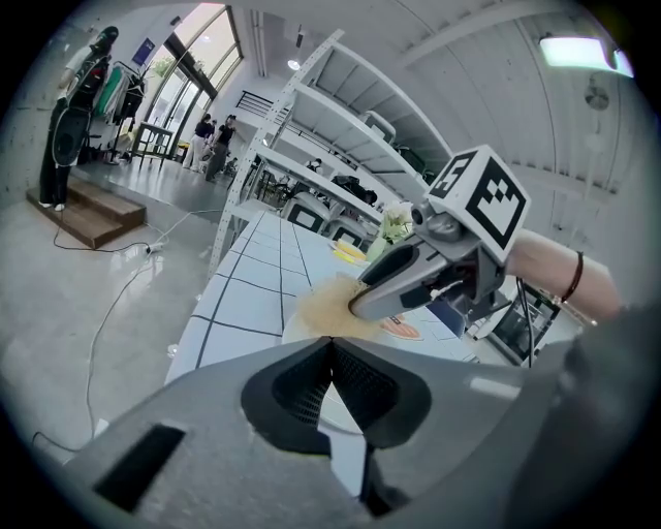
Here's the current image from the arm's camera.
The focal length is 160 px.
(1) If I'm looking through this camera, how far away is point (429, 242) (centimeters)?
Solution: about 13.5 cm
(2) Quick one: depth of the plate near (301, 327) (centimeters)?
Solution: about 14.9 cm
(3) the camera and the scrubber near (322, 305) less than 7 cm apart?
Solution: no
